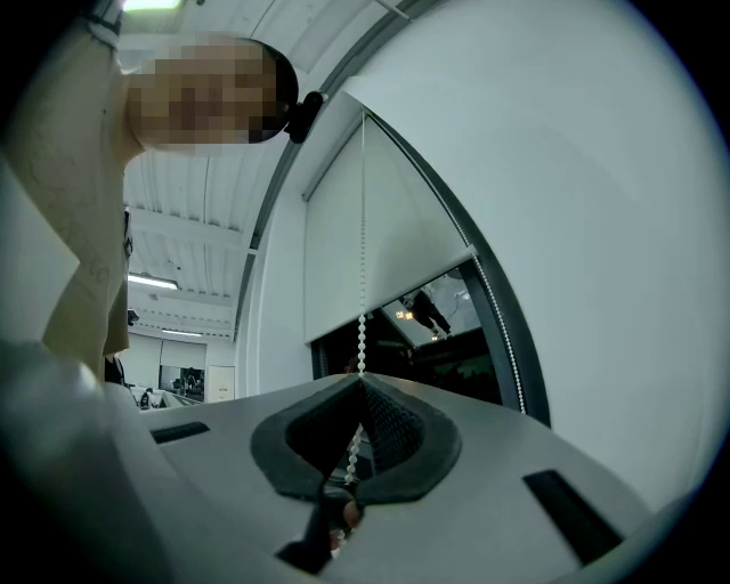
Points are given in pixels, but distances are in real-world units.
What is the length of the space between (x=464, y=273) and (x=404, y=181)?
0.34 meters

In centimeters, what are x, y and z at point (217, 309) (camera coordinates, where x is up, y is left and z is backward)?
(-43.7, 341.6, -339.8)

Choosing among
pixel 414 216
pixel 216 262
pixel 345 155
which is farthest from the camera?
pixel 216 262

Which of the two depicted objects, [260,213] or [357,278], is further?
[260,213]

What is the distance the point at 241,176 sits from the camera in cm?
122.0

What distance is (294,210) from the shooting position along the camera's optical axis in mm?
1145

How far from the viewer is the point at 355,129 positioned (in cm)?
84.7

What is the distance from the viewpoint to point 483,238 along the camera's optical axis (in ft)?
0.94

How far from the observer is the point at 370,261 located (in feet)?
1.75

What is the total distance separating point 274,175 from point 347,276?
1.24m

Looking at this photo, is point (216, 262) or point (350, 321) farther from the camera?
point (216, 262)

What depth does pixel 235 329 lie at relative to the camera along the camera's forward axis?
415.8cm

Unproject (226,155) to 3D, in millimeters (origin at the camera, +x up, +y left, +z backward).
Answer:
(1148, 1143, -1011)

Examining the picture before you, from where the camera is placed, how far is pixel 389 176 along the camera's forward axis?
1.754ft

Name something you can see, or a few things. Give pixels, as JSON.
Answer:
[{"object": "roller blind", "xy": [365, 229]}, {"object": "window", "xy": [445, 332]}]

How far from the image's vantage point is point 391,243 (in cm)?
47.2

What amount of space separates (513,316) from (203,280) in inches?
143.95

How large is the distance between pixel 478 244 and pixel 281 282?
33.35 inches
